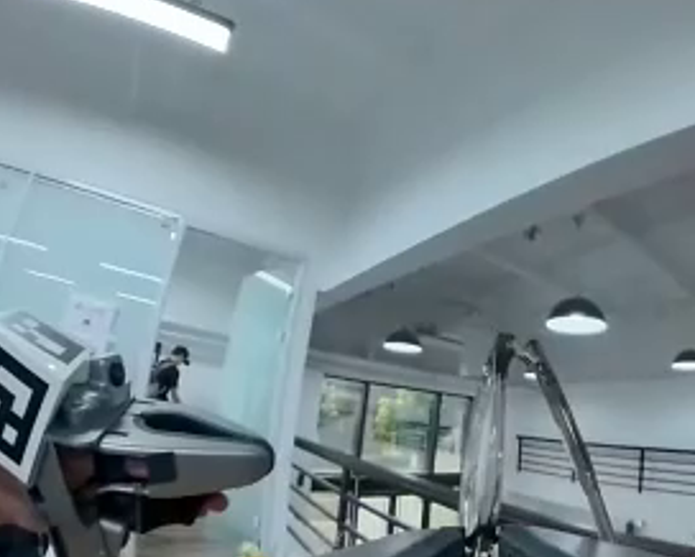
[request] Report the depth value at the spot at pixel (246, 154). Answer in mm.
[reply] Close to 3330 mm.
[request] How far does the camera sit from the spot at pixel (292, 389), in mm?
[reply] Roughly 2952 mm.
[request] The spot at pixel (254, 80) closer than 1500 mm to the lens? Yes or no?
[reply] no
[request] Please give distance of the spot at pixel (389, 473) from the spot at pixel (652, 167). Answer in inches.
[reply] Estimated: 70.0 in.
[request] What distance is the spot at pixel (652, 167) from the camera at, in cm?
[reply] It's roughly 100.3 cm from the lens.
